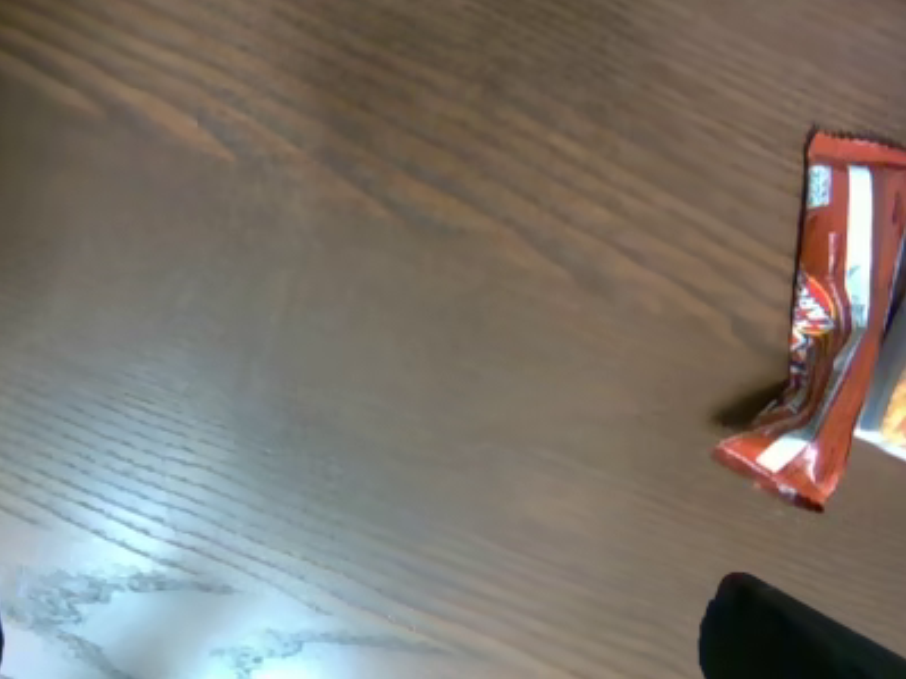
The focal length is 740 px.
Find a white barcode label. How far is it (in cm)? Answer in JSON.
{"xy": [820, 173], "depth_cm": 33.8}
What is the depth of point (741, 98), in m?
0.339
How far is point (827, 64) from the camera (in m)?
0.341
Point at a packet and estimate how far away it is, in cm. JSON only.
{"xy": [789, 453], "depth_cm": 32.0}
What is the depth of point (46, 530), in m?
0.331
